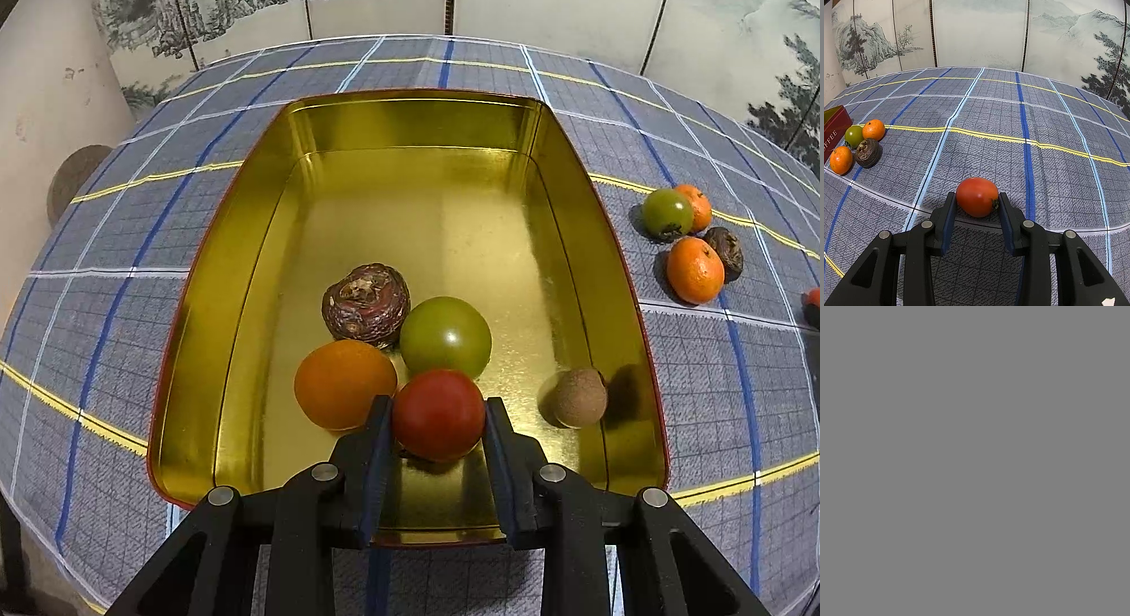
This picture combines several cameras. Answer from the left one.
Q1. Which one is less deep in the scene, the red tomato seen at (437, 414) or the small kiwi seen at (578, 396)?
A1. The red tomato.

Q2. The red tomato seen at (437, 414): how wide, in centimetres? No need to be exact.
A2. Approximately 3 centimetres.

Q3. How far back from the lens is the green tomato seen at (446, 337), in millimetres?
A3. Approximately 124 millimetres.

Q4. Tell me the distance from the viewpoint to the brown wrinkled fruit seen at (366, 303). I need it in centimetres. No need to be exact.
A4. Approximately 14 centimetres.

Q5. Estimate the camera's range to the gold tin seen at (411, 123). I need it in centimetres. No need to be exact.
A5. Approximately 21 centimetres.

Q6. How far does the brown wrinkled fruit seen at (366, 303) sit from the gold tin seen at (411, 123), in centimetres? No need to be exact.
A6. Approximately 14 centimetres.

